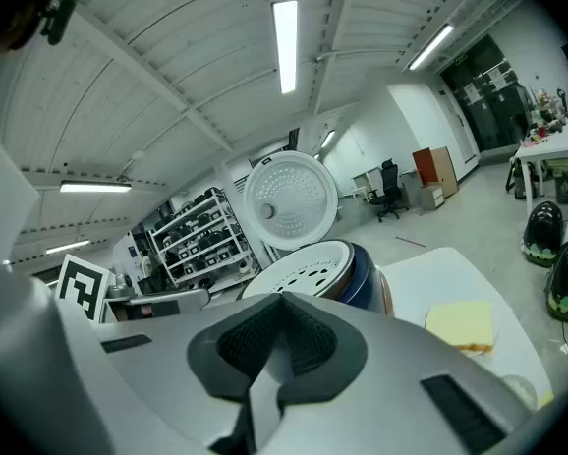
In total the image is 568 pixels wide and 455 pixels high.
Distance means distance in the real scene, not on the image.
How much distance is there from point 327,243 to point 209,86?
2.255 m

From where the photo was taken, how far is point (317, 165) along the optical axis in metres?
0.343

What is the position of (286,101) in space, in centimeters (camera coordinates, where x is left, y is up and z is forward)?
(-5.2, 232.7, 222.9)

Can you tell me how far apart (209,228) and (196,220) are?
38.2 cm

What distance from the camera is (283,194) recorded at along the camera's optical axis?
400mm

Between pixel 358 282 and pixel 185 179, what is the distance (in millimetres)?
3913

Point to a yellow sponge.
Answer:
(462, 326)

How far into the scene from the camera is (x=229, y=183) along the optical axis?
3.010 meters

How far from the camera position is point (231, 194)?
119.74 inches

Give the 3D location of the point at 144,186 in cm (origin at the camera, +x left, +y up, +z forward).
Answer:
(294.3, 83.2, 237.6)

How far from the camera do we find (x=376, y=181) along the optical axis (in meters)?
3.128

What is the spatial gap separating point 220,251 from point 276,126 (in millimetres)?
2906

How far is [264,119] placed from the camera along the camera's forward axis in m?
2.546

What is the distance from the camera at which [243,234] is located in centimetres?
313.5

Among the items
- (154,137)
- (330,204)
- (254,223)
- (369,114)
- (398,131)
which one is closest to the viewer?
(330,204)

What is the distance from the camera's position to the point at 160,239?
2.957 meters

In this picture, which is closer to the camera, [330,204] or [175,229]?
[330,204]

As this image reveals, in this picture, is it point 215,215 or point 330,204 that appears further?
point 215,215
